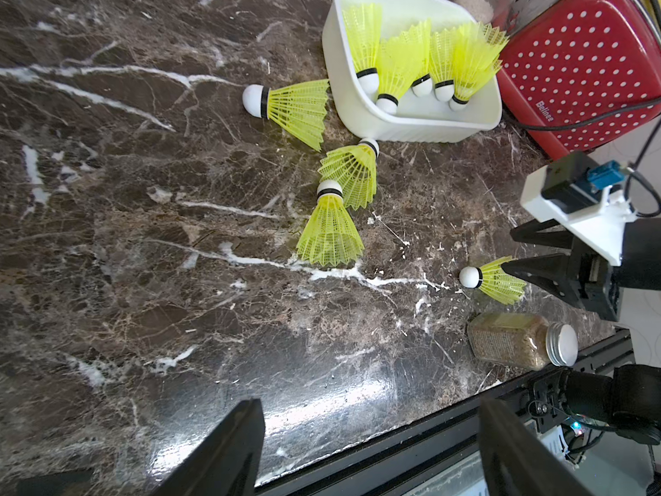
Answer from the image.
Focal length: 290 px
Q: In a left-right flipped copy of this image, is the gripper to the left or right of the neon yellow shuttlecock seen at (x=291, y=105)?
A: Left
Q: Seen from the wrist camera, if a straight sideways move brings the gripper against the neon yellow shuttlecock seen at (x=291, y=105), which side of the neon yellow shuttlecock seen at (x=291, y=105), right or left, stays untouched?
A: Left
